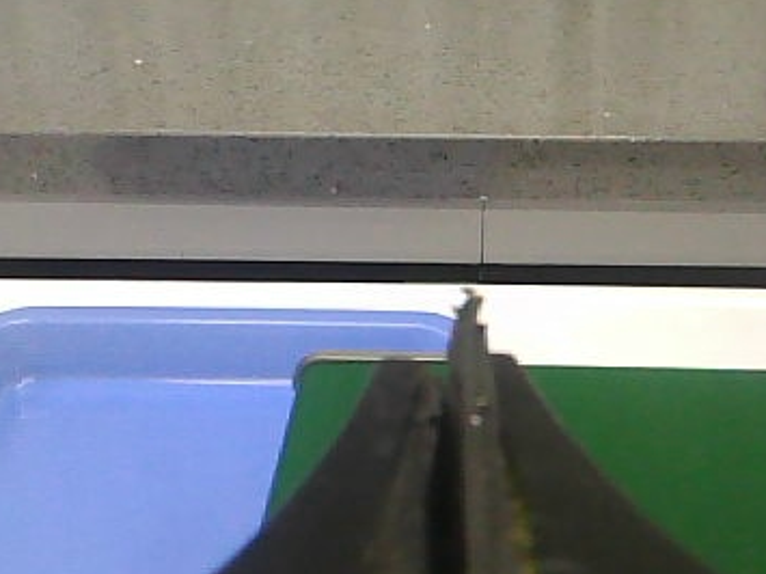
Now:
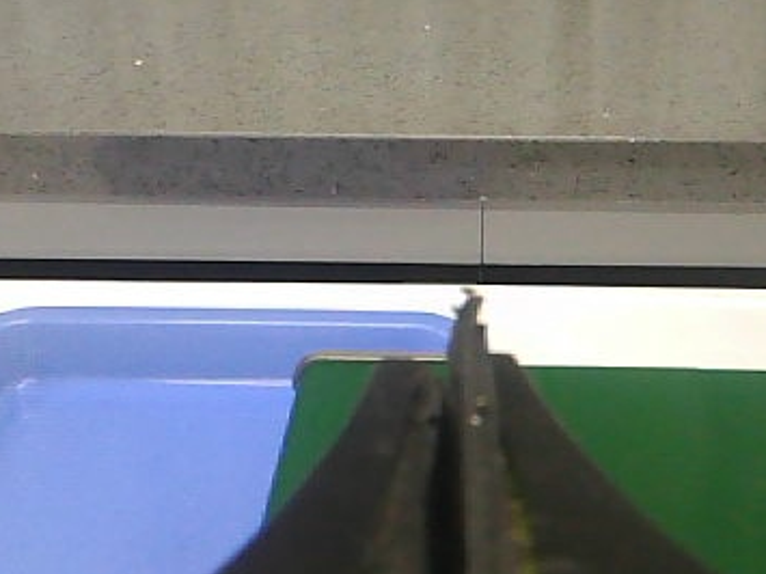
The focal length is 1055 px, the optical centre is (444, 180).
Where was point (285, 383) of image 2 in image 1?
[285, 382]
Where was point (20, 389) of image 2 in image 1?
[19, 389]
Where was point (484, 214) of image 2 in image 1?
[484, 214]
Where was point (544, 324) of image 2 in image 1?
[545, 324]
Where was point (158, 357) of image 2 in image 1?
[158, 356]
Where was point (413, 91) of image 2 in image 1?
[413, 90]
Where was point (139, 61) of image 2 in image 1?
[138, 60]
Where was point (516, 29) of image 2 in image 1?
[517, 28]
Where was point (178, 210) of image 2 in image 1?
[177, 209]
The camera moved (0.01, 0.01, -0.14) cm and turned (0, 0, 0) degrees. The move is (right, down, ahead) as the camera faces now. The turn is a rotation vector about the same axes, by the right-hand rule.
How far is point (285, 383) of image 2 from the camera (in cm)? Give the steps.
Match in image 1: (285, 382)
Lens distortion: small
Corrected for the turn = (285, 382) rotated by (0, 0, 0) degrees = (285, 382)
Shift in y = 382 - 383 = -1 px, too small to triangulate
Estimated depth ~ 53.1 cm
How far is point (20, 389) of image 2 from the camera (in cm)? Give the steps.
Match in image 1: (19, 389)
Lens distortion: small
Corrected for the turn = (19, 389) rotated by (0, 0, 0) degrees = (19, 389)
Shift in x = 19 - 20 = -1 px, too small to triangulate
Estimated depth ~ 52.8 cm
